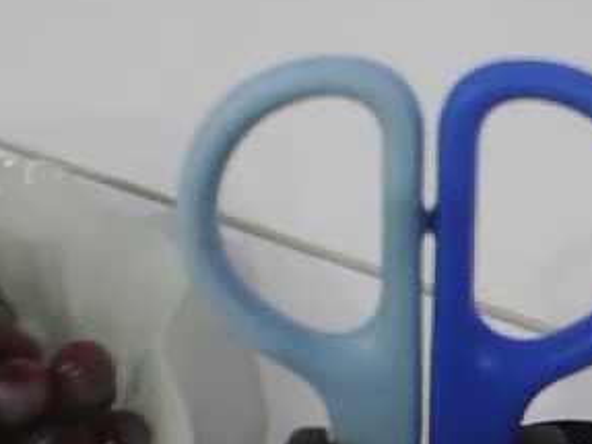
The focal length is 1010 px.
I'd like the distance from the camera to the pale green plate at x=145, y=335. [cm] 33.0 cm
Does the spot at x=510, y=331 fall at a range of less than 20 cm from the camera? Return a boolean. false
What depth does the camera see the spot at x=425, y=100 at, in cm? 42.6 cm
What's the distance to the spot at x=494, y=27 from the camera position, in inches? 17.4 in
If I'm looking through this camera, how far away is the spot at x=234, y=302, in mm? 110 mm
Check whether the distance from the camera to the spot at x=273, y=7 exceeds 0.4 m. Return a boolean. true
